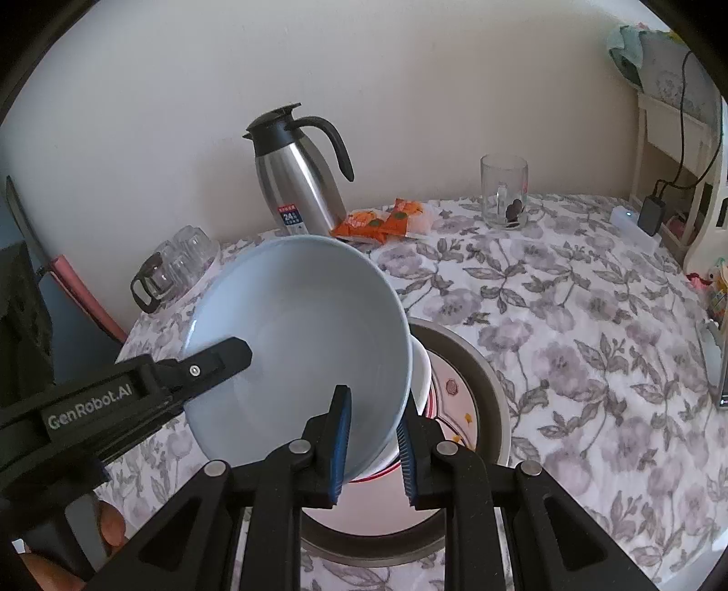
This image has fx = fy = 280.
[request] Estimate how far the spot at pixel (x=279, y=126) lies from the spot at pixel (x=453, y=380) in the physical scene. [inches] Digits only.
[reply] 16.8
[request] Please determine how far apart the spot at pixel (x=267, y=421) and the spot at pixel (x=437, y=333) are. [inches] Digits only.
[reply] 7.0
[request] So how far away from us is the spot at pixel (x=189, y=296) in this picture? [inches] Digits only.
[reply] 21.9
